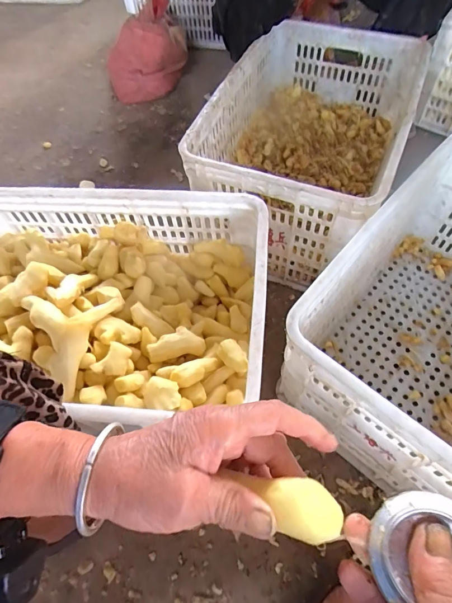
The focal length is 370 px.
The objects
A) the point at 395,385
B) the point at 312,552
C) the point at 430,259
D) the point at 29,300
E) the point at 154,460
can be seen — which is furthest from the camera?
the point at 430,259

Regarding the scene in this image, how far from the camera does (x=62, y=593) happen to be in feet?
1.89

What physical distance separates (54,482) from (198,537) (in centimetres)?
46.7

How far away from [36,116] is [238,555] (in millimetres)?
1253

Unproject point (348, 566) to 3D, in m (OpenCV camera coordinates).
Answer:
(0.071, 0.154, 0.215)

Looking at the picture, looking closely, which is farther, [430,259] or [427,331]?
[430,259]

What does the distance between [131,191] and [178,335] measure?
9.61 inches

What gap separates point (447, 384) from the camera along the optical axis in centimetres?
68.9

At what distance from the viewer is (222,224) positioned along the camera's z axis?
2.052 ft

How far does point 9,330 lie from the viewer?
0.51 m

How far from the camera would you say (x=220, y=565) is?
1.891ft

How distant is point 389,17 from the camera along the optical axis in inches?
34.55

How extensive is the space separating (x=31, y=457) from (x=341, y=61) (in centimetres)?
98.8

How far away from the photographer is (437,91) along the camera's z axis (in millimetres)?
1005

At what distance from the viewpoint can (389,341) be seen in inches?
28.92

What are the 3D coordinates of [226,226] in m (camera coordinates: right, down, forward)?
(0.001, -0.128, 0.627)

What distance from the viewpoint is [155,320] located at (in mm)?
585

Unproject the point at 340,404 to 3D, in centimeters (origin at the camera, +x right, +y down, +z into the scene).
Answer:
(15.8, 14.1, 50.9)

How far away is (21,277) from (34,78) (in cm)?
106.0

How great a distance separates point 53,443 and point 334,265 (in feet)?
1.29

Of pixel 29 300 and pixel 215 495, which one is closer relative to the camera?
pixel 215 495

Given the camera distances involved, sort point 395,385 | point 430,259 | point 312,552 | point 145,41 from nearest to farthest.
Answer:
point 312,552
point 395,385
point 430,259
point 145,41

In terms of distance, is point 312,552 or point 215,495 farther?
point 312,552
